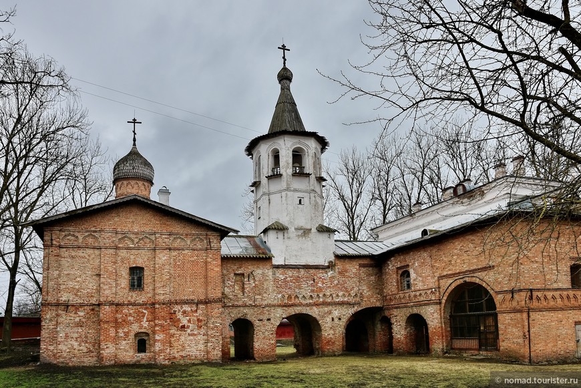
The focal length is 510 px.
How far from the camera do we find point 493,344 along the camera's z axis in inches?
655

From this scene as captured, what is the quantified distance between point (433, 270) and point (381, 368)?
516 centimetres

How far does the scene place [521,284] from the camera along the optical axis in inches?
603

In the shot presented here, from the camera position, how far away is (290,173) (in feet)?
73.3

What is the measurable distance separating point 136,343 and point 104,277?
2540 mm

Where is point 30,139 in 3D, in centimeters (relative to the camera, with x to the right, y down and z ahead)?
(-817, -172, 1595)

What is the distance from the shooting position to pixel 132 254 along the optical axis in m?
18.1

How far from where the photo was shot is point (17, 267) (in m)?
22.0

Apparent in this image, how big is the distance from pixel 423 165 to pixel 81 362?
77.0 feet

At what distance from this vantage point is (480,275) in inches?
659

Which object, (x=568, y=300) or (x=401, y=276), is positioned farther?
(x=401, y=276)

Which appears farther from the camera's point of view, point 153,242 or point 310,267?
point 310,267

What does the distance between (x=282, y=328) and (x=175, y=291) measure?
20000 millimetres

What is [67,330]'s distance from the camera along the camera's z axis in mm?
16922

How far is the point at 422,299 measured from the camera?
19703mm

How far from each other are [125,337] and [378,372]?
28.3ft

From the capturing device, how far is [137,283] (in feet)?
59.4

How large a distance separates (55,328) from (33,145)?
20.0ft

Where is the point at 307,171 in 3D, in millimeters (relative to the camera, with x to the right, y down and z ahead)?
(763, -1017, 22734)

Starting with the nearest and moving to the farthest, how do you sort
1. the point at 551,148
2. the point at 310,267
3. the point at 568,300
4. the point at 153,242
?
the point at 551,148 → the point at 568,300 → the point at 153,242 → the point at 310,267

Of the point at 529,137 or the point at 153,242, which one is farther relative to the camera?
the point at 153,242

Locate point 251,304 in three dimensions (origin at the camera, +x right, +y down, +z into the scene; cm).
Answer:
(-158, 447, 2047)

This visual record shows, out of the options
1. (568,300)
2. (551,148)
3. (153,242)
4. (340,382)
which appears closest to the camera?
(551,148)
